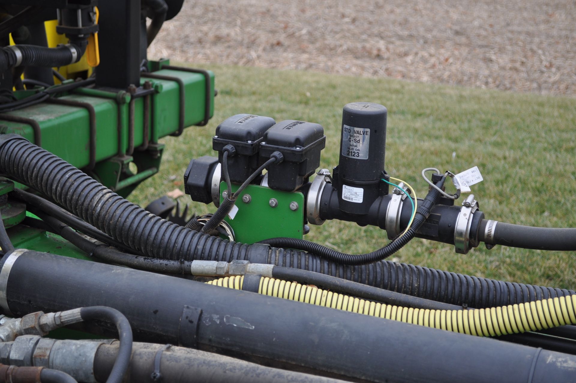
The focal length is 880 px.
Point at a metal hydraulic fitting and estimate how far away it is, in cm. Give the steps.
Position in the image: (229, 268)
Edges: (190, 267), (271, 269)
Apparent span = √((271 - 190)² + (269 - 267)²) = 81 px
True span ≈ 11.2 cm
Distance from the camera = focal length × true span / apparent span = 880 × 11.2 / 81 = 121.7 cm
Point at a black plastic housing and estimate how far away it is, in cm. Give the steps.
Position in the image: (361, 156)
Edges: (356, 213), (366, 102)
Apparent span = √((366 - 356)² + (213 - 102)²) = 111 px
True span ≈ 16.4 cm
Distance from the camera = focal length × true span / apparent span = 880 × 16.4 / 111 = 130.0 cm
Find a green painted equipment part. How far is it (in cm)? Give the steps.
Position in the image: (266, 214)
Edges: (220, 202), (303, 216)
Apparent span = √((303 - 220)² + (216 - 202)²) = 84 px
True span ≈ 13.0 cm
Distance from the camera = focal length × true span / apparent span = 880 × 13.0 / 84 = 136.2 cm
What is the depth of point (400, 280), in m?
1.297
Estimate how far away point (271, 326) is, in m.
1.071
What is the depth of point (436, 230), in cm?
129.7
